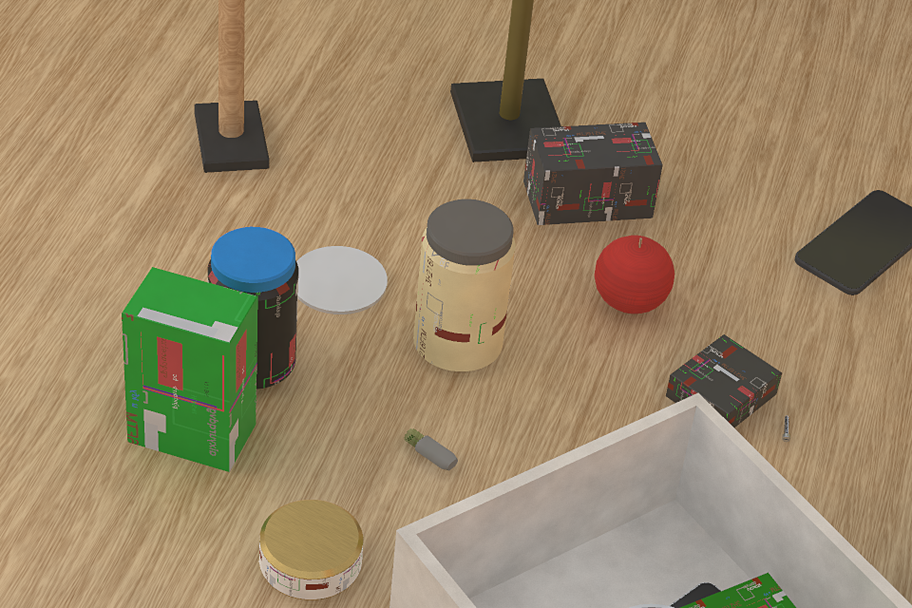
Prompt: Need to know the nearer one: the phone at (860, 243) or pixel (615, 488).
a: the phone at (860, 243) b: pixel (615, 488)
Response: b: pixel (615, 488)

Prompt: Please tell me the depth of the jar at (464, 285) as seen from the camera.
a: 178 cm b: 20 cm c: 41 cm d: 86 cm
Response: a: 178 cm

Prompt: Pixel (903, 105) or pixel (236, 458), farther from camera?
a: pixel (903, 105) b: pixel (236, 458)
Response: a: pixel (903, 105)

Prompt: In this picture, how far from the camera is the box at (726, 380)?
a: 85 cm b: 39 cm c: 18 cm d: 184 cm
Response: d: 184 cm

